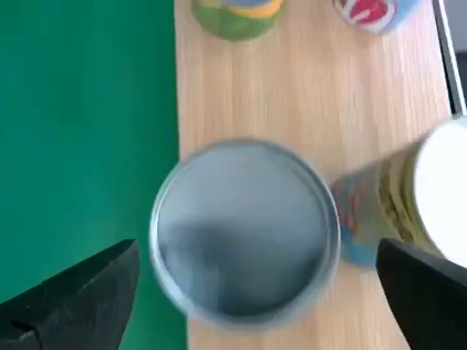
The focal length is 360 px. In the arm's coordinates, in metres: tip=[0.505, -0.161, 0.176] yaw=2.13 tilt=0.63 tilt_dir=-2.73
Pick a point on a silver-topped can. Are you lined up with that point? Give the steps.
Silver-topped can: pixel (245, 232)
Spot straight below the gripper: (253, 264)
Offset right in the image ≈ -0.003 m
Offset up in the image ≈ 0.012 m
Image right, in the arm's axes = (cos(yaw), sin(yaw)) = (cos(2.13), sin(2.13)) = (-0.531, 0.848)
Image up, in the arm's axes = (-sin(yaw), cos(yaw)) = (-0.848, -0.531)
Move = offset right × image right + offset up × image up = -0.003 × (-0.531, 0.848) + 0.012 × (-0.848, -0.531) = (-0.009, -0.009) m
New position = tip + move = (0.505, -0.161) + (-0.009, -0.009) = (0.496, -0.170) m
Distance to move = √((-0.009)² + (-0.009)²) = 0.013 m
Lined up (within 0.02 m)? 0.013 < 0.02, so yes
